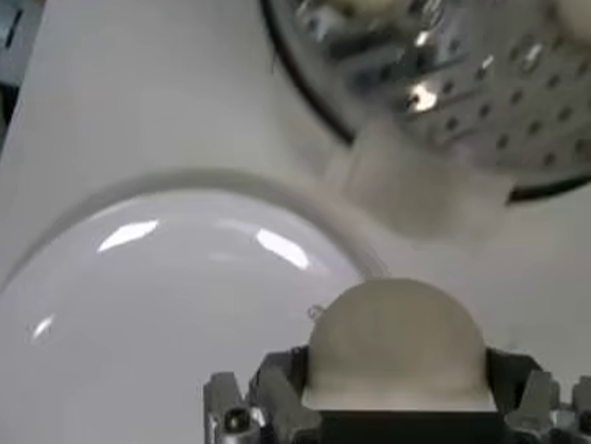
Looking through the camera, pixel (192,99) is about 0.481 m away.
Going straight from pixel (192,99) to pixel (524,167) covers 0.288 m.
Pixel (107,210) has a depth from the camera of 0.433 m.
The depth of pixel (437,276) is 0.460 m.
The camera is separated from pixel (524,167) by 0.327 m.
Pixel (562,210) appears at a camera distance of 0.473 m.
The photo places pixel (51,433) at a depth of 0.421 m.
From the lens, pixel (162,433) is about 0.428 m away.
